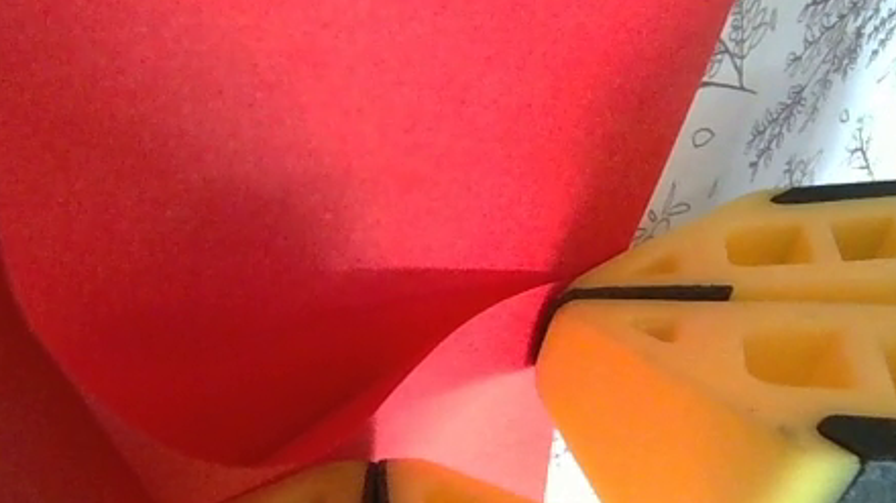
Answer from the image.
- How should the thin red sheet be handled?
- Hold it gently by the edge and move it slowly so it doesn't crease or tear.
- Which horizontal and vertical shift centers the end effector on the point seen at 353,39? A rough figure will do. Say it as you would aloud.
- zero centimetres to the left; six centimetres up
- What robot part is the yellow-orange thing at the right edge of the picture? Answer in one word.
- Gripper
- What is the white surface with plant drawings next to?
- It is next to the red sheet and the yellow-orange gripper fingers.
